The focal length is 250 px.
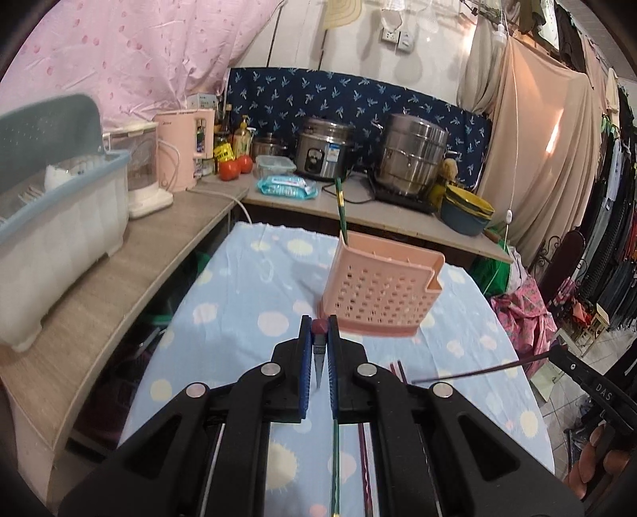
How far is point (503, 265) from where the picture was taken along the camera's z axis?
0.90 m

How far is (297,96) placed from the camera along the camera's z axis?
3.421 ft

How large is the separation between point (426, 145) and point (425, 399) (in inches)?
37.68

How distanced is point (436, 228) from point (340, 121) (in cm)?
71.9

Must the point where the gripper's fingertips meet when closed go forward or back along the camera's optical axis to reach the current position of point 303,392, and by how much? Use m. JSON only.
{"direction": "back", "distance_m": 0.063}

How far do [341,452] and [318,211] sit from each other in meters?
0.64

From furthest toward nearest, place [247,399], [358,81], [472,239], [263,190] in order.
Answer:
[358,81], [472,239], [263,190], [247,399]

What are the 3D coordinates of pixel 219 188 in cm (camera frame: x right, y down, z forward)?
(-30.6, -21.5, 68.8)

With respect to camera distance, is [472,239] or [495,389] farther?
[472,239]

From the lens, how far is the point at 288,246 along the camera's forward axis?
1.844 feet

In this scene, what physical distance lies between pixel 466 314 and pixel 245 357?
0.48m

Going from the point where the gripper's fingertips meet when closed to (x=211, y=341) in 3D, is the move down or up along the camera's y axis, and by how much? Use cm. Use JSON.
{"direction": "down", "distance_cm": 8.5}

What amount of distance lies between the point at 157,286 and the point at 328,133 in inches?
33.23

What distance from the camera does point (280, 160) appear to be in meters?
0.95

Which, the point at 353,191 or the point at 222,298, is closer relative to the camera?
the point at 222,298

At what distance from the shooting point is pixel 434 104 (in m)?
0.98

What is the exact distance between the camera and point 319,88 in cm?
100.6

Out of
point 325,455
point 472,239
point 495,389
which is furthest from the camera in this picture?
point 472,239

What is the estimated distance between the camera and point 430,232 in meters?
0.80

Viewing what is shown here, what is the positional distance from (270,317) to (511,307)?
1114 mm

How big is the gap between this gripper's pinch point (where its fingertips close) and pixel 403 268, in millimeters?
228

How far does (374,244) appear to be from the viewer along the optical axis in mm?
376

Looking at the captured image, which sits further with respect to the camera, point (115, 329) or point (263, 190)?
point (263, 190)

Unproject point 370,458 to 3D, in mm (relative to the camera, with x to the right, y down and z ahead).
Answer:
(62, 242, 217)

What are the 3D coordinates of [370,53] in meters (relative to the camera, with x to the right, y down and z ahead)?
(0.276, -1.104, 0.955)

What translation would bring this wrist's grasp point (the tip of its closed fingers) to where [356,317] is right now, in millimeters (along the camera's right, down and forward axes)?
(60, 59, 248)

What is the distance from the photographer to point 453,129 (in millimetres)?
1036
